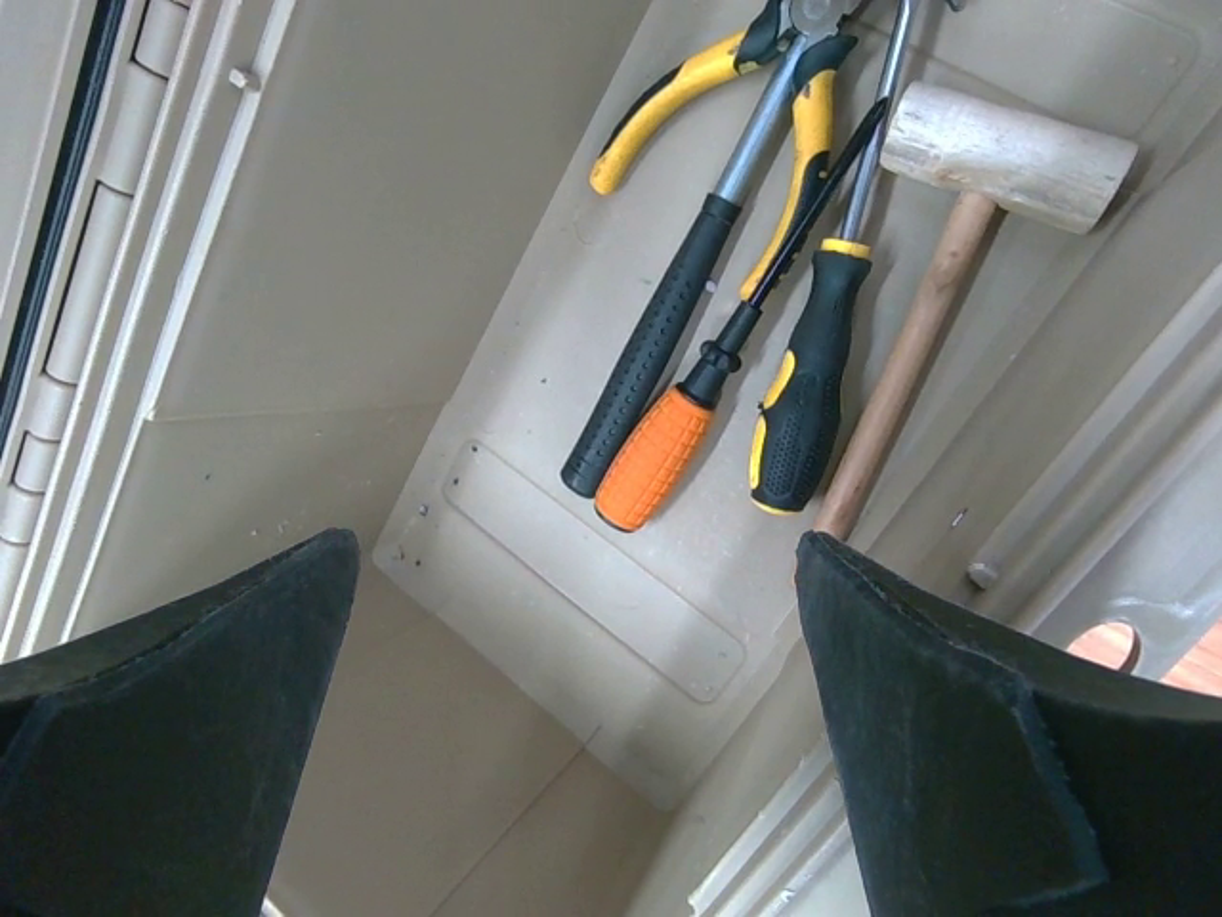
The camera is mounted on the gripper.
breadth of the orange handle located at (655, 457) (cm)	2.6
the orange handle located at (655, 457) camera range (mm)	298
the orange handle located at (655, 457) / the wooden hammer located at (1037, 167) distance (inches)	6.4
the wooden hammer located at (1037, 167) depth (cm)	23.1
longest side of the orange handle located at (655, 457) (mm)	61
